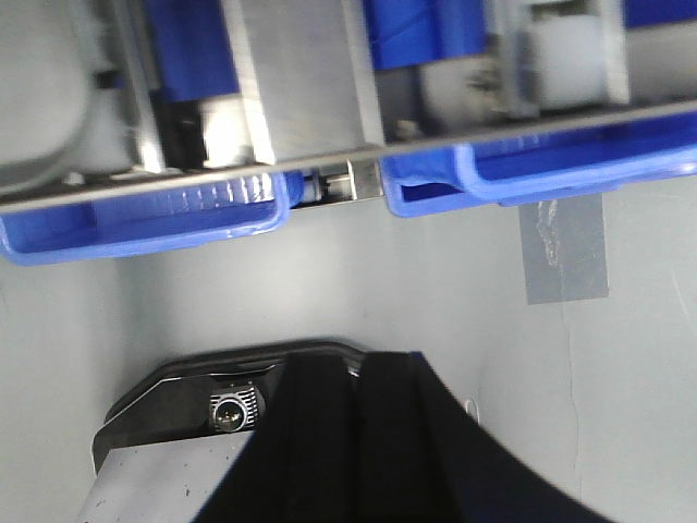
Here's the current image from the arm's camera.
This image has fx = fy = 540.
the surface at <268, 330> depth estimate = 0.976 meters
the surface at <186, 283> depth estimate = 0.984 meters
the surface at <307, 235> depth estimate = 0.949 meters
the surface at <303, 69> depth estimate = 0.209 meters
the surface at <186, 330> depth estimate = 0.996 meters
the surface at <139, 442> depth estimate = 1.072 meters
